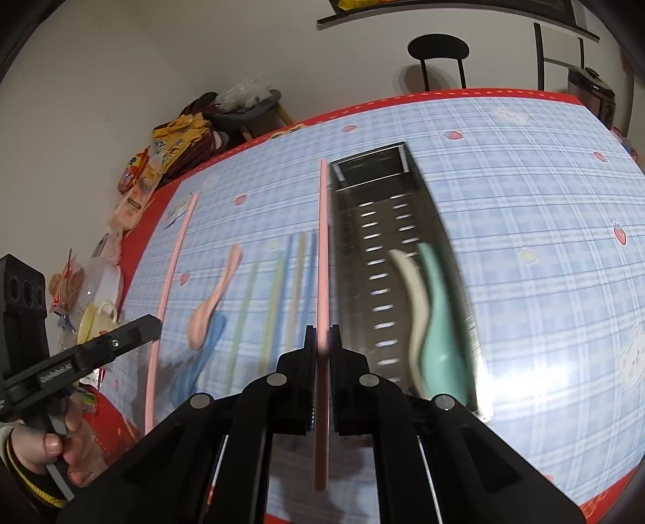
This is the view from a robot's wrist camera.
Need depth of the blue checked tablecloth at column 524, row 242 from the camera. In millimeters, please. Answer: around 178 millimeters
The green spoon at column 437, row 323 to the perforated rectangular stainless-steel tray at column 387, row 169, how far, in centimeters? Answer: around 19.6 centimeters
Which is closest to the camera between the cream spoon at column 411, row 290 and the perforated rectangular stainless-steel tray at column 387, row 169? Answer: the cream spoon
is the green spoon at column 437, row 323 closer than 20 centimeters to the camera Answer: yes
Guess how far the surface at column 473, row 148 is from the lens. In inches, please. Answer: around 10.1 inches
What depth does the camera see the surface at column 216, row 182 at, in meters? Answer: around 0.483 meters
